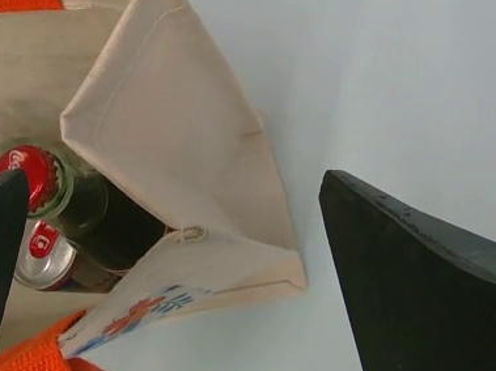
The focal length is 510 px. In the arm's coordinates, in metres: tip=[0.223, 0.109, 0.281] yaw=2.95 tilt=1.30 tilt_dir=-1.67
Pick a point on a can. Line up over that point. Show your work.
Can: at (50, 265)
Where the gripper would land: (287, 273)
Gap right in the image ≈ -0.123 m
Gap up in the image ≈ -0.003 m
Image right, in the arm's axes = (cos(yaw), sin(yaw)) = (cos(2.95), sin(2.95)) = (-0.982, 0.190)
Image up, in the arm's axes = (-sin(yaw), cos(yaw)) = (-0.190, -0.982)
Move = gap right * image right + gap up * image up = -0.123 * (-0.982, 0.190) + (-0.003) * (-0.190, -0.982) = (0.121, -0.020) m
Goal = tip + move = (0.223, 0.109) + (0.121, -0.020) = (0.344, 0.089) m
Length of the move = sqrt(0.121^2 + (-0.020)^2) = 0.123 m
Lined up before the move (within 0.02 m)? 0.123 >= 0.02, so no
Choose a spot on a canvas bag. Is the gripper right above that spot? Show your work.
Canvas bag: at (21, 46)
Where the gripper would land: (287, 273)
Gap right in the image ≈ -0.115 m
Gap up in the image ≈ 0.109 m
Image right, in the arm's axes = (cos(yaw), sin(yaw)) = (cos(2.95), sin(2.95)) = (-0.982, 0.190)
Image up, in the arm's axes = (-sin(yaw), cos(yaw)) = (-0.190, -0.982)
Move = gap right * image right + gap up * image up = -0.115 * (-0.982, 0.190) + 0.109 * (-0.190, -0.982) = (0.092, -0.129) m
Goal = tip + move = (0.223, 0.109) + (0.092, -0.129) = (0.315, -0.020) m
Length of the move = sqrt(0.092^2 + (-0.129)^2) = 0.158 m
Lined up (within 0.02 m)? 0.158 >= 0.02, so no
